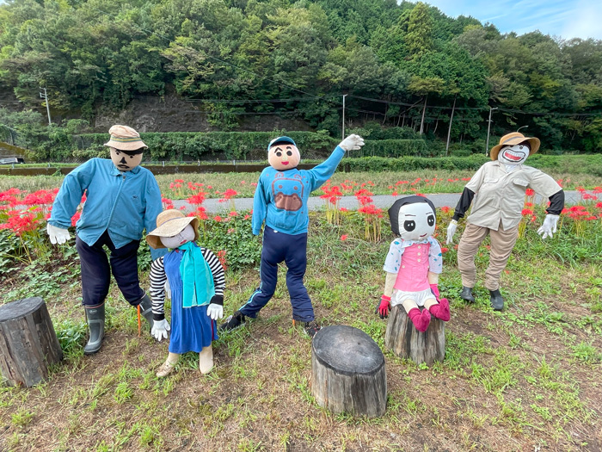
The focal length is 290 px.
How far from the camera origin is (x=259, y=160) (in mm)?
26094

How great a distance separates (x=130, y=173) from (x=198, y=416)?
6.62 ft

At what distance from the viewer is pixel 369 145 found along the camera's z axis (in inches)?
1143

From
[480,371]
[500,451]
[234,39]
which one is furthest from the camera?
[234,39]

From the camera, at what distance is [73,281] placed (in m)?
3.98

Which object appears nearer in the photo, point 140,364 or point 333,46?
point 140,364

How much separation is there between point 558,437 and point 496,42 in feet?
185

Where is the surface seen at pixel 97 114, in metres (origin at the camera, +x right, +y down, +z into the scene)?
(-22.01, -12.10, 31.05)

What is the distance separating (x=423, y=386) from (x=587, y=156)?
1487 inches

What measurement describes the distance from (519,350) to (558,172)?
21456 millimetres

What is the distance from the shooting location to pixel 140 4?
3975 centimetres

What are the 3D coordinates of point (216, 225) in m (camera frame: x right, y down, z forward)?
(-1.44, -0.01, 4.88)

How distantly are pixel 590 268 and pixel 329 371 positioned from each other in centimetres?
490

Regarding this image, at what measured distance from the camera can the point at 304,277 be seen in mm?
4137

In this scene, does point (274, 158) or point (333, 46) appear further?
point (333, 46)

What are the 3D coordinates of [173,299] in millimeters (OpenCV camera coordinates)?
(-1016, 581, 2281)

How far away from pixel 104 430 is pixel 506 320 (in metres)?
3.84

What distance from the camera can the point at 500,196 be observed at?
3.12 m

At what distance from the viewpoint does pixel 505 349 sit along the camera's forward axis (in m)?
2.70

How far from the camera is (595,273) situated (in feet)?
13.9

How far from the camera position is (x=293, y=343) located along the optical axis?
2.77 meters

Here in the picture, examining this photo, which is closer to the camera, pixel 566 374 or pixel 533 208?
pixel 566 374

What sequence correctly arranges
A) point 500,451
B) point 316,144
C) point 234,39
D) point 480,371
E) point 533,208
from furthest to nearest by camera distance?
point 234,39 → point 316,144 → point 533,208 → point 480,371 → point 500,451
